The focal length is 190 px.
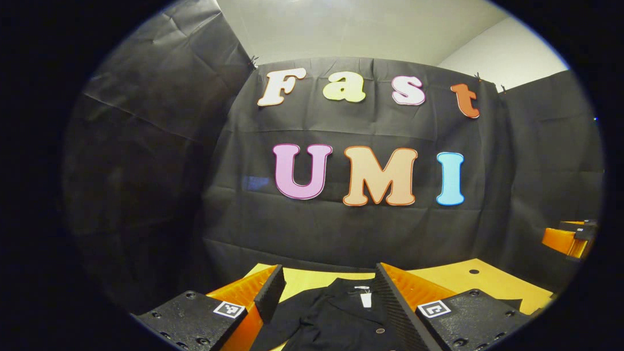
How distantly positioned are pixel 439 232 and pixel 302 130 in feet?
2.993

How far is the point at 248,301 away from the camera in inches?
3.08

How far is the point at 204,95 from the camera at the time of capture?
2.291ft

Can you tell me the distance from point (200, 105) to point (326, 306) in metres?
1.032

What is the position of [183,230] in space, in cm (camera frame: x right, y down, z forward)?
(-65.0, 29.7, 69.6)

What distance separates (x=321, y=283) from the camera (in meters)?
0.563

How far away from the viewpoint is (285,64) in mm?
1022

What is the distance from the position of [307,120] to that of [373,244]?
31.23 inches

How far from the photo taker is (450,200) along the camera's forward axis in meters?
0.679

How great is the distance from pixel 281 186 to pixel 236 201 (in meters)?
0.277

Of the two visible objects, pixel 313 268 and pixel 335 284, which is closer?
pixel 335 284

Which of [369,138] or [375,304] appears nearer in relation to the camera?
[375,304]

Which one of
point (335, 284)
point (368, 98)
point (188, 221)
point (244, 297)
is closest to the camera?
point (244, 297)

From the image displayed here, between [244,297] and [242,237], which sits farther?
[242,237]

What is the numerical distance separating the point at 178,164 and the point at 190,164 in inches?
3.81

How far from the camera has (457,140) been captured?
70.4 cm

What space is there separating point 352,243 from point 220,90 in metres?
1.146

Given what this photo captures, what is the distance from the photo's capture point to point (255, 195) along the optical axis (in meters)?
0.919

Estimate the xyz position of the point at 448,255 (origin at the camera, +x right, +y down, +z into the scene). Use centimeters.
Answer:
(65.7, 44.9, 61.7)

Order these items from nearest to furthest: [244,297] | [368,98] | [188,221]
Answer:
1. [244,297]
2. [188,221]
3. [368,98]

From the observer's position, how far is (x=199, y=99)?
0.674 m

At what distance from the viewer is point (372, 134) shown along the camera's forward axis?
0.838 meters

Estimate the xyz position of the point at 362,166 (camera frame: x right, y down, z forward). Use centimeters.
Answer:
(23.6, -4.9, 81.8)
